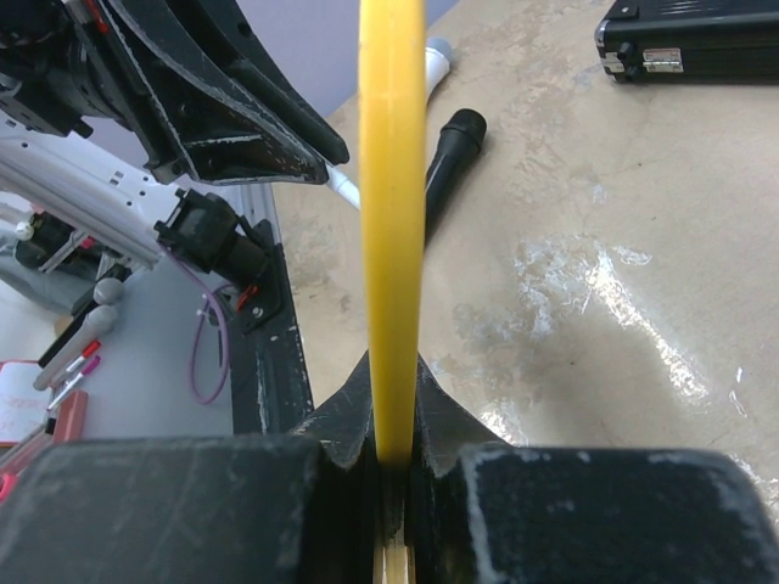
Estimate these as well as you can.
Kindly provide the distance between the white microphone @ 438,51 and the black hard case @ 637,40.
28.5cm.
